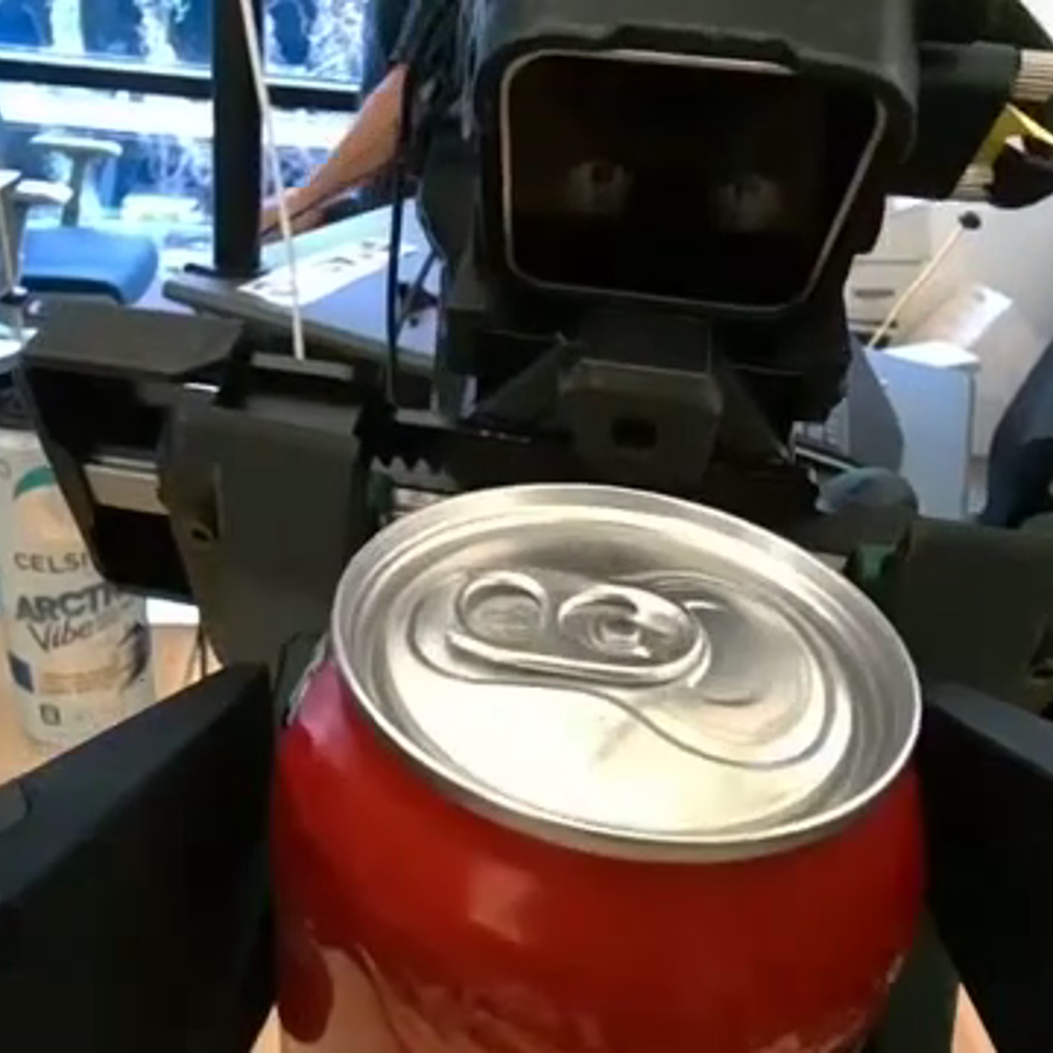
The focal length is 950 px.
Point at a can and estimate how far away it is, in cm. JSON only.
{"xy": [601, 820], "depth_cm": 7.1}
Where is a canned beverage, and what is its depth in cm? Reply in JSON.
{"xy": [74, 618], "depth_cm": 36.4}
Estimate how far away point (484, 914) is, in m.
0.07
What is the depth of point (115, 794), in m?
0.07
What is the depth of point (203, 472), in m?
0.13
